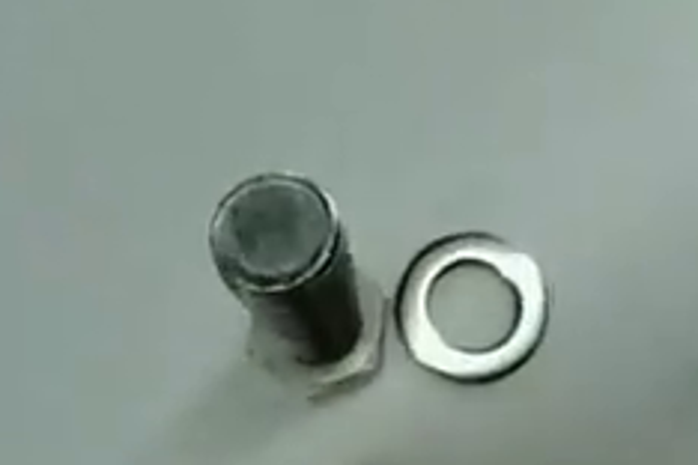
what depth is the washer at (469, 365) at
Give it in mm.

145 mm

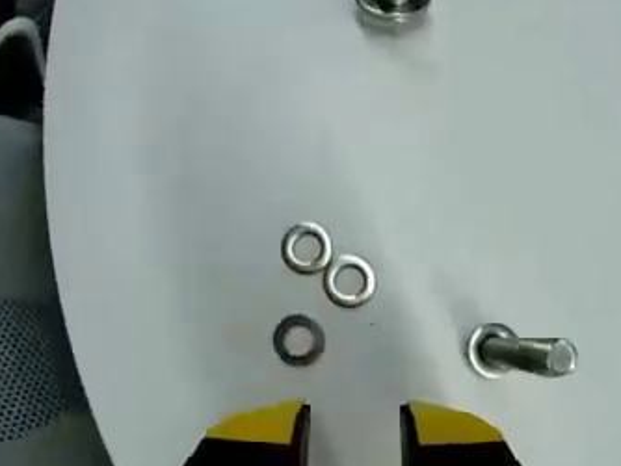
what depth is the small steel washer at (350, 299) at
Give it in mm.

142 mm

